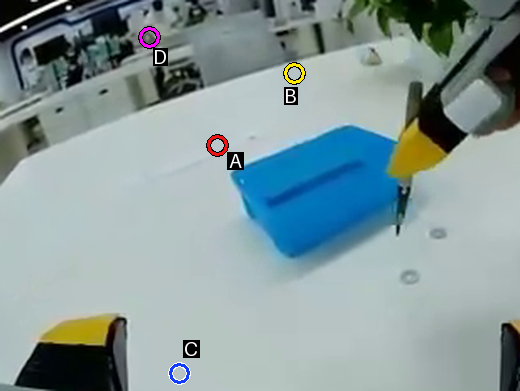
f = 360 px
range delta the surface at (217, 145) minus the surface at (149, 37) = -407 cm
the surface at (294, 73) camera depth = 100 cm
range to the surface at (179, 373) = 25 cm
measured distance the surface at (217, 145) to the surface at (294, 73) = 48 cm
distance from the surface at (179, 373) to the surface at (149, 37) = 531 cm
